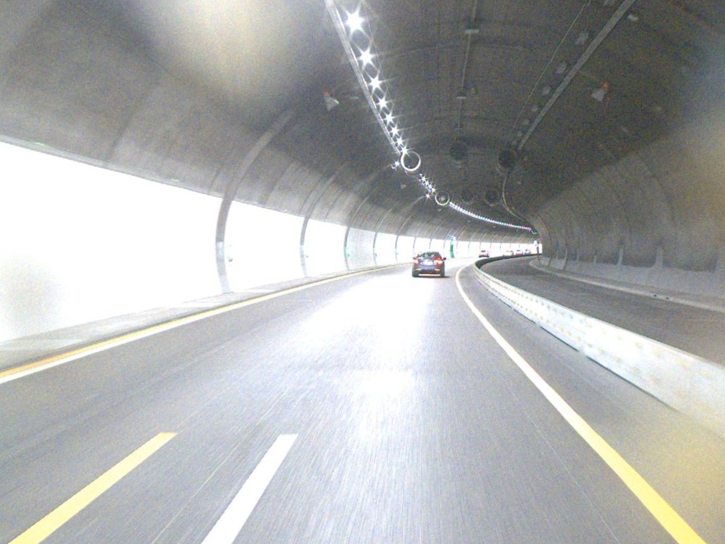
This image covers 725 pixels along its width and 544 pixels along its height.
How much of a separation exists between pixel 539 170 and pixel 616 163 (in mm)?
22985

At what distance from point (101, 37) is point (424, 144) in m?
48.0

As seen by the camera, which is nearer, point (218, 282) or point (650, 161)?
point (218, 282)

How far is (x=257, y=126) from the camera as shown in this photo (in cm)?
3203

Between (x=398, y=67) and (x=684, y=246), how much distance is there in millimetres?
12979

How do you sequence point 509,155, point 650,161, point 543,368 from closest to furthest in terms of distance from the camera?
point 543,368 < point 650,161 < point 509,155

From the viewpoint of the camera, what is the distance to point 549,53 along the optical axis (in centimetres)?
3387

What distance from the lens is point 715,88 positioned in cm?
2718

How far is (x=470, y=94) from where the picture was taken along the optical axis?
42221 millimetres

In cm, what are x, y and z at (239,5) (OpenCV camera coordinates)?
(-255, -530, 2150)

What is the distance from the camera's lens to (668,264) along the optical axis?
41844 mm

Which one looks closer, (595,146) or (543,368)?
(543,368)

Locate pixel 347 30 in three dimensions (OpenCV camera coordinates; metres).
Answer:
(-0.42, -6.40, 28.43)

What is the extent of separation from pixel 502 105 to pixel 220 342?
109 feet

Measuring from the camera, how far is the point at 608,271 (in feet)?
185

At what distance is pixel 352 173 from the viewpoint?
59130 millimetres

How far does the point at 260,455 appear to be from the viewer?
7.65 meters

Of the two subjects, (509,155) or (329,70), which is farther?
(509,155)

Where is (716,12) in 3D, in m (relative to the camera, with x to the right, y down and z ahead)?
(8.11, -5.66, 22.90)

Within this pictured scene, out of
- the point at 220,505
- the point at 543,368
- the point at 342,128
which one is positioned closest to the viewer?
the point at 220,505

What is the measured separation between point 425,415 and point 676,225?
33126 mm

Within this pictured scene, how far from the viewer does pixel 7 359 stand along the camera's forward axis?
44.9ft

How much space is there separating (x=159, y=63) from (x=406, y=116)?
3027 cm
